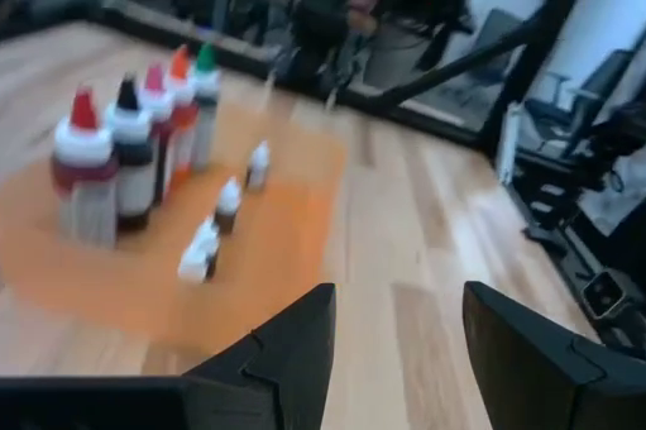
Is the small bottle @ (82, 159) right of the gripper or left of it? left
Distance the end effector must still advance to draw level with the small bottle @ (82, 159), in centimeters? 14.1
